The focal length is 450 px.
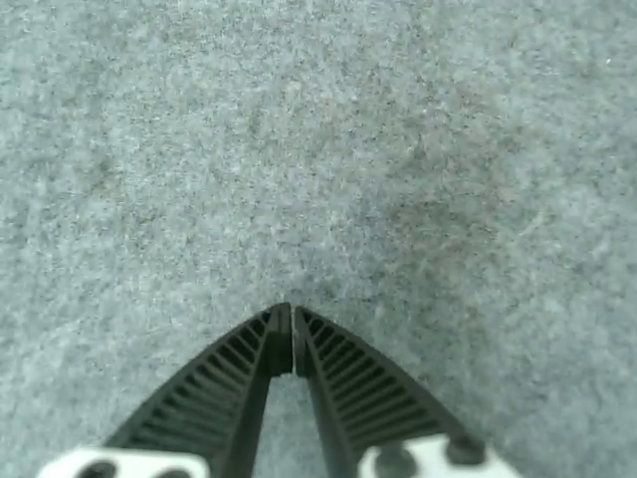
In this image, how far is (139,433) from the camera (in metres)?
0.079

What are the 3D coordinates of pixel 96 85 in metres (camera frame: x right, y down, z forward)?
(-0.086, -0.060, 0.176)

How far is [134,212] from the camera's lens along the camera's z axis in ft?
0.534

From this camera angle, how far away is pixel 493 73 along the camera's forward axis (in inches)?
7.35

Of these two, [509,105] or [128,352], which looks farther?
[509,105]

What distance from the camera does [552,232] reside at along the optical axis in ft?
0.550

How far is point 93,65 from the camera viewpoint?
0.179 m

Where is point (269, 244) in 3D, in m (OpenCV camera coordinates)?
(-0.017, 0.002, 0.162)

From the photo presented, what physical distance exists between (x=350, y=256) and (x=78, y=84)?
0.125 meters

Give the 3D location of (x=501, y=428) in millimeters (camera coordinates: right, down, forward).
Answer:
(60, 61, 147)

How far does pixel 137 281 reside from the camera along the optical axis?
0.156 meters

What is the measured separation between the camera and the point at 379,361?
100 millimetres

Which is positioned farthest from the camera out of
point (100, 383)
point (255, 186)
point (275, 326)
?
point (255, 186)

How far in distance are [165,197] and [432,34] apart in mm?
129

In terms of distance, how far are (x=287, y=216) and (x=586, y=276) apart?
0.111m

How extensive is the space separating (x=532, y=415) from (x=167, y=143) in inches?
6.31

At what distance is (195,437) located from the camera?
7.9 cm

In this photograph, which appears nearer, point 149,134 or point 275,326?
point 275,326

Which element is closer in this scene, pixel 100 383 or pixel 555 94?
pixel 100 383

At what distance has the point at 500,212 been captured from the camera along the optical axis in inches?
6.66

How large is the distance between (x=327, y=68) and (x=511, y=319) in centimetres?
11.9

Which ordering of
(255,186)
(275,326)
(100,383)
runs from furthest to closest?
(255,186), (100,383), (275,326)

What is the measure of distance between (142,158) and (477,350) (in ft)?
0.455
